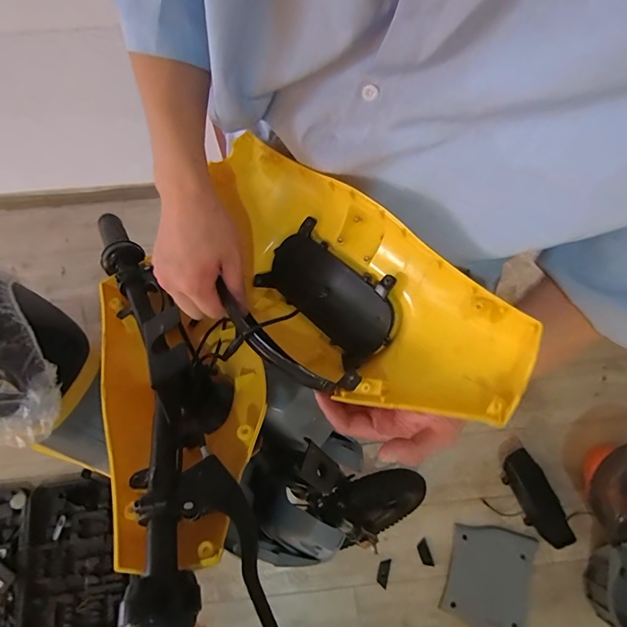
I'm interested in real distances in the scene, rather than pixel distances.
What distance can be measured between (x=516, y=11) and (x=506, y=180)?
106 millimetres

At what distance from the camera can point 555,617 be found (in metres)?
1.135

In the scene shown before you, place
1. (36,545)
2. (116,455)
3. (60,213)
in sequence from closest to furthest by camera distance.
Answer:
(116,455), (36,545), (60,213)

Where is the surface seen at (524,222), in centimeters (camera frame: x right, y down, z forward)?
(15.7, -6.8, 29.4)

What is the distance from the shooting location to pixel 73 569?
113.6cm

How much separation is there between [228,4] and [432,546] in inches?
53.69

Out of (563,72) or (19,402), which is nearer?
(563,72)

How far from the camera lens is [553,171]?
0.888ft

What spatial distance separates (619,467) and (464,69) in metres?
1.222

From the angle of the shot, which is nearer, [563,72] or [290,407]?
[563,72]

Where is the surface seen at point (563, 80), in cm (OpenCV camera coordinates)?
(14.9, -13.9, 23.6)

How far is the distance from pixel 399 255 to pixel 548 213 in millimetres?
118

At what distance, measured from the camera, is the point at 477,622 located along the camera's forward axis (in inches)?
44.36

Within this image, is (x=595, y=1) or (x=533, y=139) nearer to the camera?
(x=595, y=1)

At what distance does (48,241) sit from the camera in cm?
156.1

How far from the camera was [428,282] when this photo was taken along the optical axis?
342 mm

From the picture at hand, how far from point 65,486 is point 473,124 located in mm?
1424

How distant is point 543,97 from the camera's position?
25.0 centimetres

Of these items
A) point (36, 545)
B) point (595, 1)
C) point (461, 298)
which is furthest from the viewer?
point (36, 545)

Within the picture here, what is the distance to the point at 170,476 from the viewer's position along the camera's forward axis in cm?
32.6

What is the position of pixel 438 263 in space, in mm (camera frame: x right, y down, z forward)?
(102, -41, 321)

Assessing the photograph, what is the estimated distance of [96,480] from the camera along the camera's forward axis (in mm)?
1220

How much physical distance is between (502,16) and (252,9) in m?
0.156
